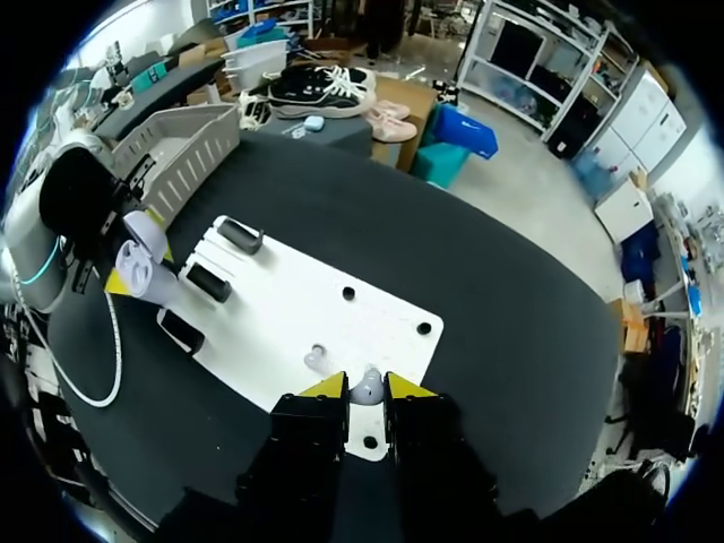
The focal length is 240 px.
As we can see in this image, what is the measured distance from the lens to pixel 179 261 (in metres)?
0.239

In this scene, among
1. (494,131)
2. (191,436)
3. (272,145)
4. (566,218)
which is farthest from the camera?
(494,131)

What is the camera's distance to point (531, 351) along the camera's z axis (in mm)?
233

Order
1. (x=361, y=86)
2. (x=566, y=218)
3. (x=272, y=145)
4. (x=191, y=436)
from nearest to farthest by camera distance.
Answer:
(x=191, y=436), (x=272, y=145), (x=361, y=86), (x=566, y=218)

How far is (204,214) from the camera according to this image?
26.6cm

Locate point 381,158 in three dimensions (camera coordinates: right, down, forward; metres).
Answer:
(0.051, -0.436, 0.750)

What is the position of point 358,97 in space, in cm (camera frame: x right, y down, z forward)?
(-2.4, -49.3, 49.0)

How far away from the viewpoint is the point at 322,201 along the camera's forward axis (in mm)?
281

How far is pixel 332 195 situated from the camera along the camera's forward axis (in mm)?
286

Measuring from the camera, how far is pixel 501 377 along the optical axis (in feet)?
0.726

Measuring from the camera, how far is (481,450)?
0.191 metres

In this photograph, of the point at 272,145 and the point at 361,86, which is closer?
the point at 272,145

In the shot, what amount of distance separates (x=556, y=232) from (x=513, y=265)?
1603 mm

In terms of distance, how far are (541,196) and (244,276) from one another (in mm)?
2036

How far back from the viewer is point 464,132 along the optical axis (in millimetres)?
931

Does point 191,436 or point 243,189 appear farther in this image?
point 243,189

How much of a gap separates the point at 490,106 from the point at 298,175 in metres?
2.913

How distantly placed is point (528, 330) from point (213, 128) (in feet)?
1.681

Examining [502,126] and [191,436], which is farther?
[502,126]

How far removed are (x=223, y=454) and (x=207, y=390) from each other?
0.074m

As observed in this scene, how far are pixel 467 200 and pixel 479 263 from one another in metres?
1.219

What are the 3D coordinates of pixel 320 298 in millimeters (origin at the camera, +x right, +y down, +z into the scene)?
(-45, 14, 230)

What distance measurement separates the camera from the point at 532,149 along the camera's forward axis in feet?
5.510
